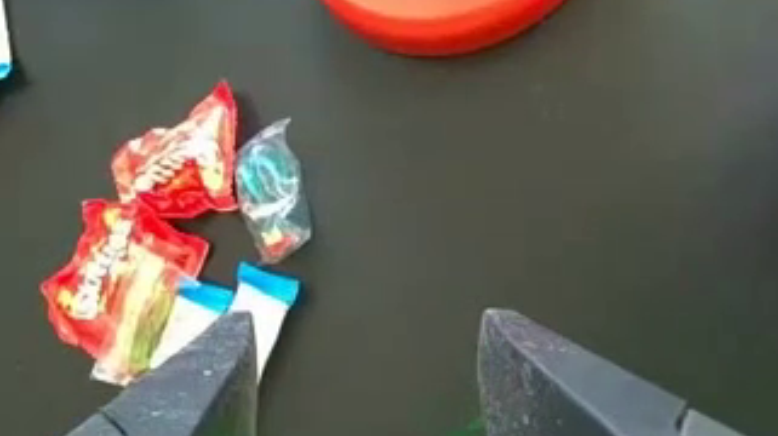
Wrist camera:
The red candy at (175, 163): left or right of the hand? Left.
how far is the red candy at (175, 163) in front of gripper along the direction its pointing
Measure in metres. Around 0.273 m.
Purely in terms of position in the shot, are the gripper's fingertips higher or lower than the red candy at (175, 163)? Lower.
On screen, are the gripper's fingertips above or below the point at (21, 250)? Below.
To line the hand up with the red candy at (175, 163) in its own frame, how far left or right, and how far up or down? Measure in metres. 0.075 m left / 0.058 m down.
